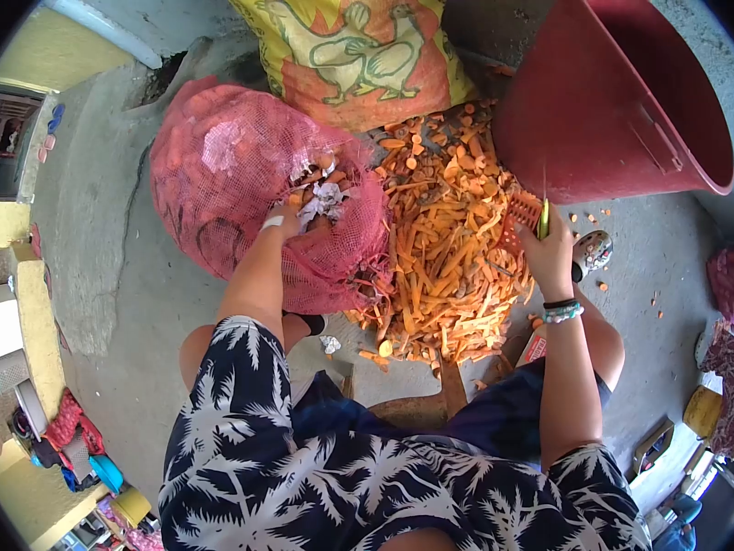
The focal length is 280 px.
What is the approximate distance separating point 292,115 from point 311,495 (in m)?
0.683

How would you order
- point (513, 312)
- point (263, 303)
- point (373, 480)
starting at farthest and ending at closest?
1. point (513, 312)
2. point (263, 303)
3. point (373, 480)

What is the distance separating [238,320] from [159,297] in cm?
86.1

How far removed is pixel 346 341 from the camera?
0.761m

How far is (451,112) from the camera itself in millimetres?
660

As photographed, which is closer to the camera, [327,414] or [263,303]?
[263,303]

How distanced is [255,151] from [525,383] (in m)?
0.626

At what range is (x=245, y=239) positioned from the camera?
1.767 feet

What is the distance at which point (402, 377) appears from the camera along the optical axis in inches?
29.34

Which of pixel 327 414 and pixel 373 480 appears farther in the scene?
pixel 327 414

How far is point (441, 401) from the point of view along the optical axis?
18.43 inches

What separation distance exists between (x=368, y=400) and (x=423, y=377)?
0.571 feet

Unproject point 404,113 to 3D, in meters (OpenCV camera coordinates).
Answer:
(0.084, -0.371, 0.565)

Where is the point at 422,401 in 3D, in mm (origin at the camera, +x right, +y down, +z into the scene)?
(99, 225, 460)

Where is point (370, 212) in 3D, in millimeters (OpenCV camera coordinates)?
(7, -129, 571)

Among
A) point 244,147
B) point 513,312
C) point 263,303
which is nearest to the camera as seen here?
point 263,303

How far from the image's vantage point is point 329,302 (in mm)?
642

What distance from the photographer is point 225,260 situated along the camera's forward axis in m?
0.579

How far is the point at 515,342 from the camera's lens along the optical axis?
2.313ft

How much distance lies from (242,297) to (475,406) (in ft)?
1.212

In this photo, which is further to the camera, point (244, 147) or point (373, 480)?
point (244, 147)

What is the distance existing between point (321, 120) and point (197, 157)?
0.291 m

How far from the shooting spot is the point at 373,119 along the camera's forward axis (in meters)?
0.574
